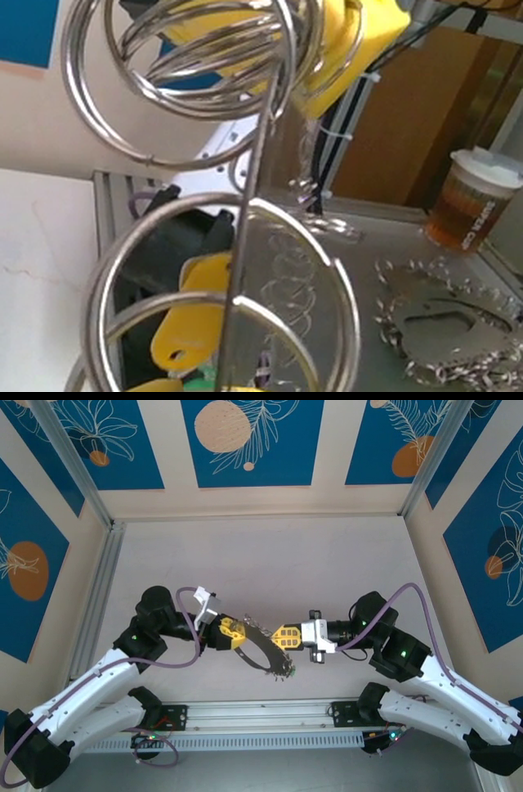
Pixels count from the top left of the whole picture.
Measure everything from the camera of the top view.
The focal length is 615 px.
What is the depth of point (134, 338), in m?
0.506
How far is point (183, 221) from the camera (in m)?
0.457
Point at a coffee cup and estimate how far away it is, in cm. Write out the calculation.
Pixel: (475, 196)
Opposite edges: (457, 249), (492, 156)
Span in the image = sqrt((492 - 457)^2 + (249 - 156)^2) = 99 px
Real span: about 13.4 cm
Depth = focal length * real span / span in the image = 615 * 13.4 / 99 = 83.2 cm
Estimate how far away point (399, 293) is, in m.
0.695
